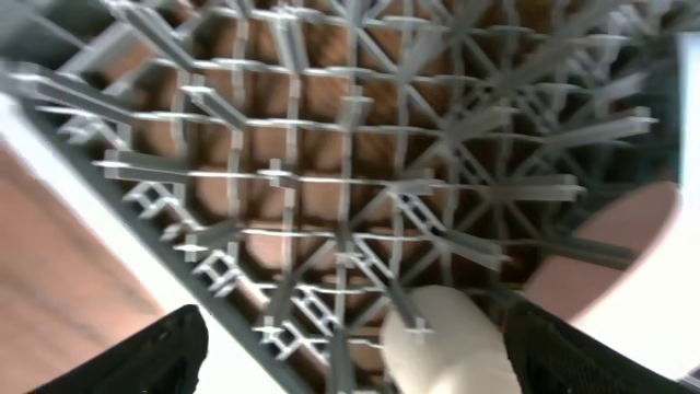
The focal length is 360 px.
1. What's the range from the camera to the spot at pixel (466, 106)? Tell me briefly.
Around 26.2 centimeters.
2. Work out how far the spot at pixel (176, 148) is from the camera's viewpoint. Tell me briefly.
That's 25.9 centimeters.
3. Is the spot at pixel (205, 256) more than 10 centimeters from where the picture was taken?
yes
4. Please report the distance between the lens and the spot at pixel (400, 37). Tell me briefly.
26.4 centimeters.
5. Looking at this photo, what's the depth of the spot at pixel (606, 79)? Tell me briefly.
Its depth is about 26.1 centimeters.
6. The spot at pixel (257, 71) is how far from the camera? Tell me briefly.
The spot at pixel (257, 71) sits about 26.1 centimeters away.
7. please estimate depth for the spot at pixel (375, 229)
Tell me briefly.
Somewhere near 26.2 centimeters.
